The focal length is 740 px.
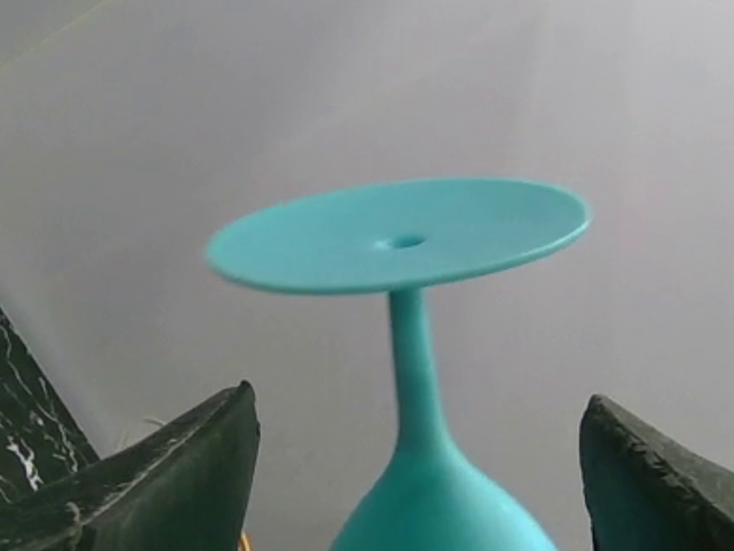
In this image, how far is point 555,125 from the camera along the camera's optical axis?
30.98 inches

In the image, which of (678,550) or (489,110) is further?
(489,110)

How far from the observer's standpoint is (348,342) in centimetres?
87.6

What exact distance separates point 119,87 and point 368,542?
822 millimetres

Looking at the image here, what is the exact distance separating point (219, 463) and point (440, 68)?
0.732m

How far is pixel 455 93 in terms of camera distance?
0.801m

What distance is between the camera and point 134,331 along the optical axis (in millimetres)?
922

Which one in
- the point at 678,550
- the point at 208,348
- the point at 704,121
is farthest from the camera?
the point at 208,348

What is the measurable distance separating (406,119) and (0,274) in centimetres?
52.7

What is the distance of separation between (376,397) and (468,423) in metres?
0.114

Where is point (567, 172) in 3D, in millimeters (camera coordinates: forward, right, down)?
(793, 217, -111)

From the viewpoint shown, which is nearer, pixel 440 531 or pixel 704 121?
pixel 440 531

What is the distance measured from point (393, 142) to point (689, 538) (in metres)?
0.765

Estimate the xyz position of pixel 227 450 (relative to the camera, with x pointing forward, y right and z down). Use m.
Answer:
(0.126, -0.023, 0.029)

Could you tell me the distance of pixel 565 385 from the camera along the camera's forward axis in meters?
0.835

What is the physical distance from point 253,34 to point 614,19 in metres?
0.390

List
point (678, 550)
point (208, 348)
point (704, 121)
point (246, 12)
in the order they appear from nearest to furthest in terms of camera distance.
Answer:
point (678, 550)
point (704, 121)
point (246, 12)
point (208, 348)

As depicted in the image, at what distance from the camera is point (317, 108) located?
83.5cm

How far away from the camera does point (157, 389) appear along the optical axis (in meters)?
0.930

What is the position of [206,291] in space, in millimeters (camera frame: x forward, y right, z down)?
(896, -189, 19)

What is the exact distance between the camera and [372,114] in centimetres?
82.3

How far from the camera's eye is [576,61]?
0.773 m
